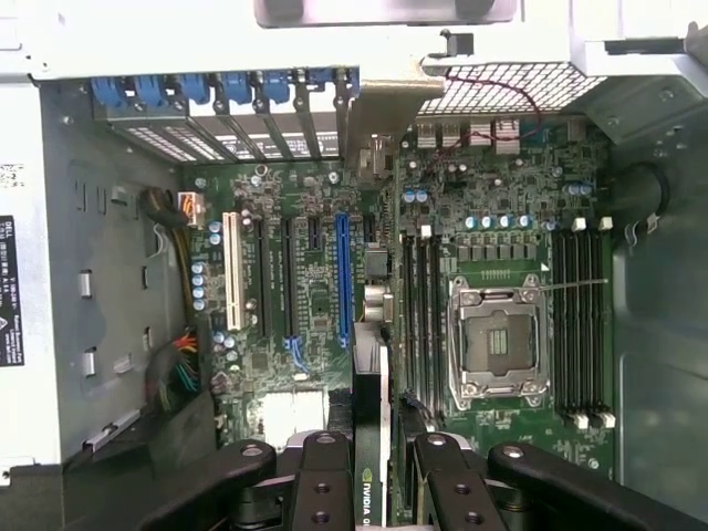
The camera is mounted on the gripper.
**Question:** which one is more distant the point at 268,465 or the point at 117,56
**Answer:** The point at 117,56

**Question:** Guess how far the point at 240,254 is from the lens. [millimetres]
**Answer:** About 325 mm

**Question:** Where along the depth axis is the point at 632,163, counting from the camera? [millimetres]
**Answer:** About 302 mm

